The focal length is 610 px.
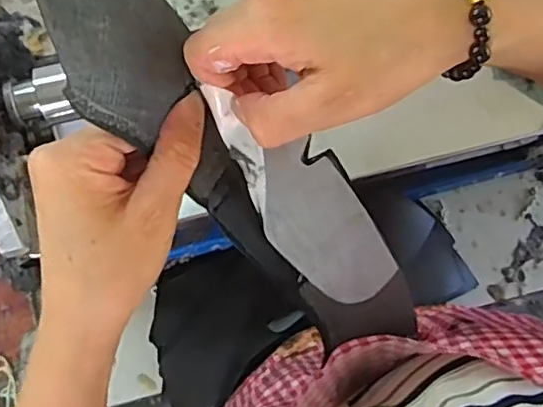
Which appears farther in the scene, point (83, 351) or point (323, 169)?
point (323, 169)

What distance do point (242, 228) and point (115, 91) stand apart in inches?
3.54

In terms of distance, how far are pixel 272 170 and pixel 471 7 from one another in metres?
0.122

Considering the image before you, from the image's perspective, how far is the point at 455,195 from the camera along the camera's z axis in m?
0.675

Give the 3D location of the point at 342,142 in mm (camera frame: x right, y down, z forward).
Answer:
(61, -53, 522)

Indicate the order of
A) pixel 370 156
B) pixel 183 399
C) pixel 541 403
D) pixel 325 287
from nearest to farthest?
pixel 541 403
pixel 325 287
pixel 370 156
pixel 183 399

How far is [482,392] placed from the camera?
0.951 feet

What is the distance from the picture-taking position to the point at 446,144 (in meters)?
0.516

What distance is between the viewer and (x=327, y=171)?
33.0 centimetres

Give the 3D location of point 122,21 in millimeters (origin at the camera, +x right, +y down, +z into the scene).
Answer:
(-62, -75, 246)

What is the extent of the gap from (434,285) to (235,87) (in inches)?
16.19

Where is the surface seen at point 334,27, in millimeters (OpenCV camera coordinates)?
(25, -69, 235)

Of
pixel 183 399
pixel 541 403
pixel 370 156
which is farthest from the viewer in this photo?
pixel 183 399

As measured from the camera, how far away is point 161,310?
2.048 feet

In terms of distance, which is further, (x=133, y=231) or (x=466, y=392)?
(x=466, y=392)

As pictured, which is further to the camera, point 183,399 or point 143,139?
point 183,399

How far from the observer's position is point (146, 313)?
627 millimetres

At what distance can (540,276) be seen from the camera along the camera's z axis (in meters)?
0.651

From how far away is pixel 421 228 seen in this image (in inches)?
24.28

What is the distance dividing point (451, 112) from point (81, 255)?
35.4 centimetres

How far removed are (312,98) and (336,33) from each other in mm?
27

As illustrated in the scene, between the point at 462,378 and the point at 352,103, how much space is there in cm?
15.0

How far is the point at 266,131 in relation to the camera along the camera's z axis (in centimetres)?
25.2
